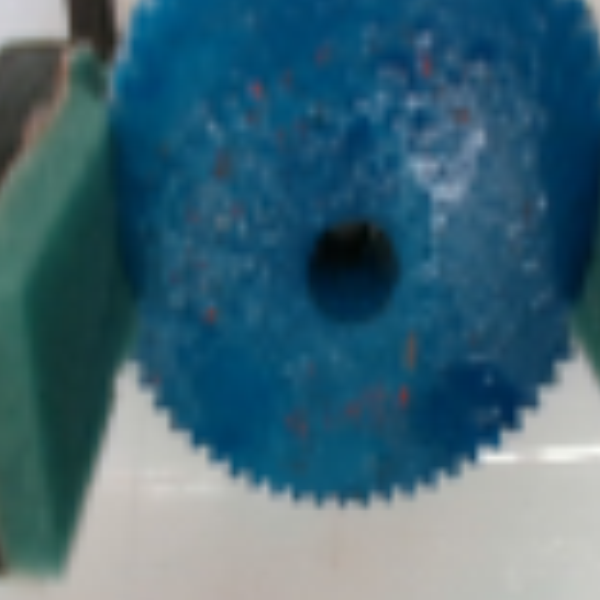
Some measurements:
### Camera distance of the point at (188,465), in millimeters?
418 mm

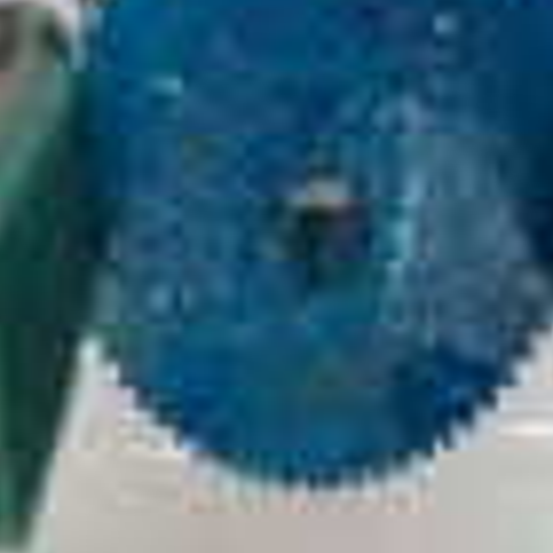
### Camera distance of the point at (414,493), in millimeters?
408 mm

